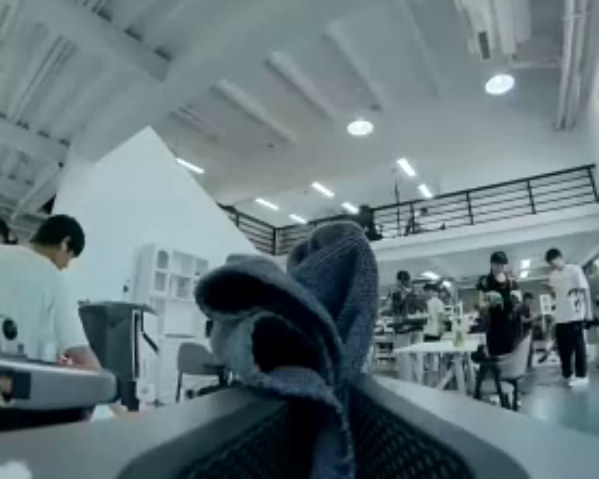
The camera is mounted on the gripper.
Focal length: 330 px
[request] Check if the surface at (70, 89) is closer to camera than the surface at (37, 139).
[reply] yes
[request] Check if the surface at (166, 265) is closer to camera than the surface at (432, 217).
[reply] yes
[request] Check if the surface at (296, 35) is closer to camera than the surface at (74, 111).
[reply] yes
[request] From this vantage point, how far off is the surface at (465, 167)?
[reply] 6.40 metres
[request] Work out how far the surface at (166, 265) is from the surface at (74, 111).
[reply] 2.25 metres
